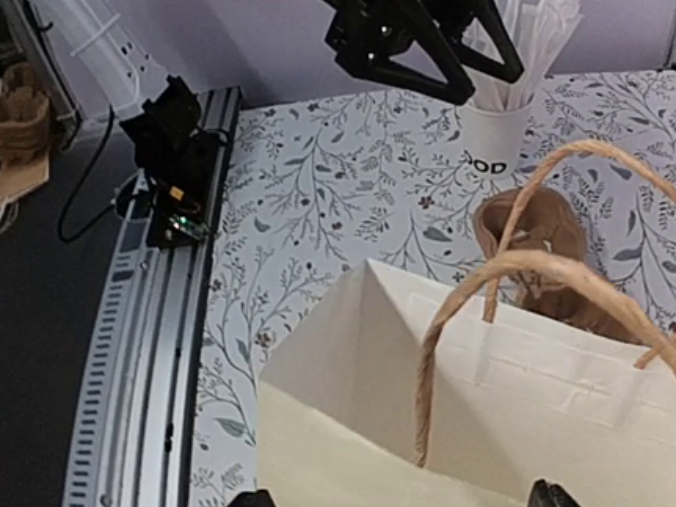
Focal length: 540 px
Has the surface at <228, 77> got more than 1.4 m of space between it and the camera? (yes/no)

no

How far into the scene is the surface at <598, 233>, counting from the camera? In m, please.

0.533 m

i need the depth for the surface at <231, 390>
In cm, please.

49.3 cm

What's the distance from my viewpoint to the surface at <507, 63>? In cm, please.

33.5 cm

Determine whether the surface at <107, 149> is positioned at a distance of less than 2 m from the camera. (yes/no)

yes

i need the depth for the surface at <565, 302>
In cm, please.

46.2 cm

